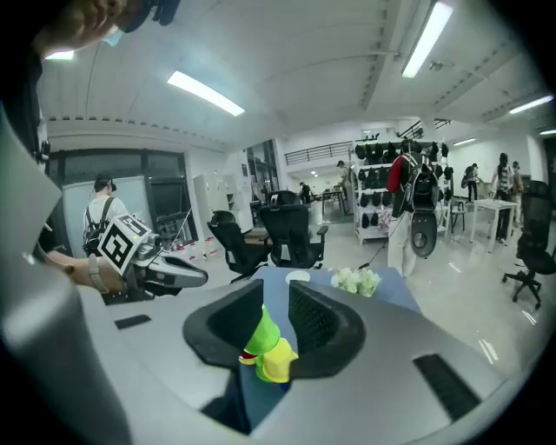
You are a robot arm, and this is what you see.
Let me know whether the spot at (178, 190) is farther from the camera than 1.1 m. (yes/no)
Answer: yes
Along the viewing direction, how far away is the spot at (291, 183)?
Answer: about 4.54 m
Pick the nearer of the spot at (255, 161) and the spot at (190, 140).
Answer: the spot at (190, 140)
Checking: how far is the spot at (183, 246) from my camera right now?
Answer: about 2.44 m
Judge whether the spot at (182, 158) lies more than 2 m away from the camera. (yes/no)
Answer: yes
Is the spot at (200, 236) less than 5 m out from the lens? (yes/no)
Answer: yes
